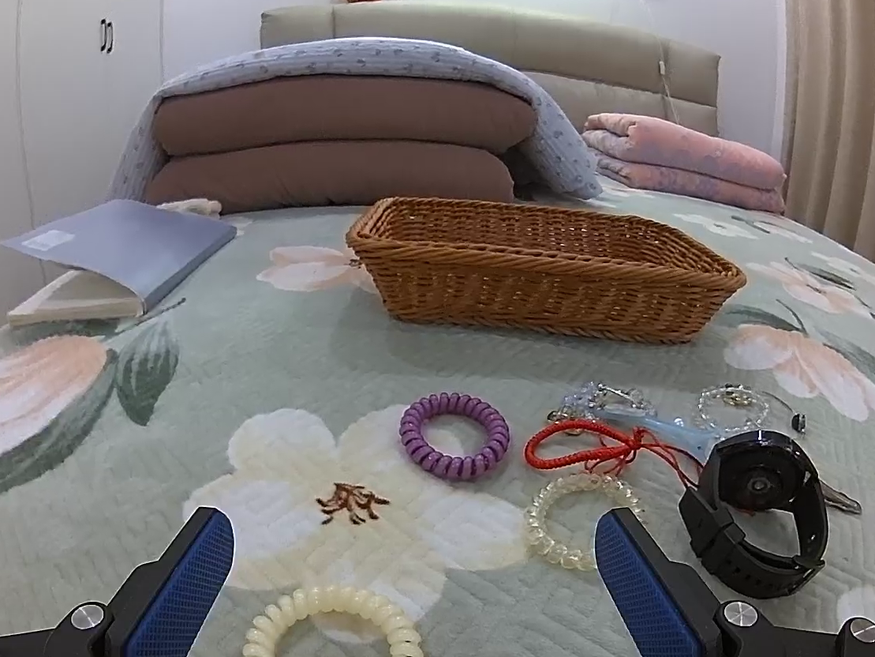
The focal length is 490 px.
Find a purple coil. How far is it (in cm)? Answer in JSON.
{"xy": [446, 466], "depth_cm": 21.4}
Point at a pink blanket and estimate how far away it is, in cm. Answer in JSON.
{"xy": [630, 138], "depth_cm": 118.1}
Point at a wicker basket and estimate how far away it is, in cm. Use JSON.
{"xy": [468, 263], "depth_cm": 29.0}
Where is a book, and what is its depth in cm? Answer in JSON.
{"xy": [126, 252], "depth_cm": 40.5}
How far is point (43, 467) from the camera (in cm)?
20.0
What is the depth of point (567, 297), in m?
0.316
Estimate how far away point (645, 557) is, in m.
0.086
